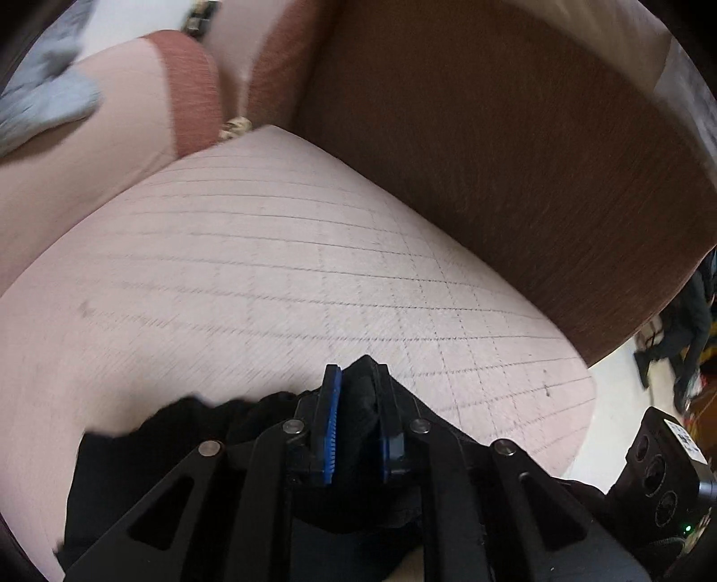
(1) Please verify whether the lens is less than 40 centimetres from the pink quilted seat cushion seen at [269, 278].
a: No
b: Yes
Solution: b
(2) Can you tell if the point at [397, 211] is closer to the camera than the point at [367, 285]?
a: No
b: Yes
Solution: a
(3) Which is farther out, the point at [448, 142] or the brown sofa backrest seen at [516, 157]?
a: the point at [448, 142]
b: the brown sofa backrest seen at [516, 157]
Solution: a
